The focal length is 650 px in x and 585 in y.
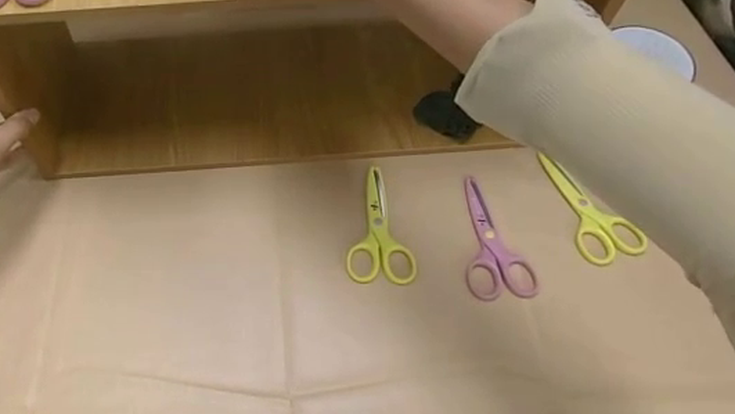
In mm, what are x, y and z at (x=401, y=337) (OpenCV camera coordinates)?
(25, 118, 586)

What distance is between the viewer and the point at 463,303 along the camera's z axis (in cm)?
61.4

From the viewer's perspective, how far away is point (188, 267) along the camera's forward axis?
598mm

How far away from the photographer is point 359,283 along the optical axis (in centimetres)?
61.2

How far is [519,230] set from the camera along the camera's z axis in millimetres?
656

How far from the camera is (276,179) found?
0.65 m

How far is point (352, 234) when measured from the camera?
636 mm

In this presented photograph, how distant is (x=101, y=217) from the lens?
61.7 centimetres

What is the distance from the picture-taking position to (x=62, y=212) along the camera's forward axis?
2.010ft

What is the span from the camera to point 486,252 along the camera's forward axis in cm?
64.2
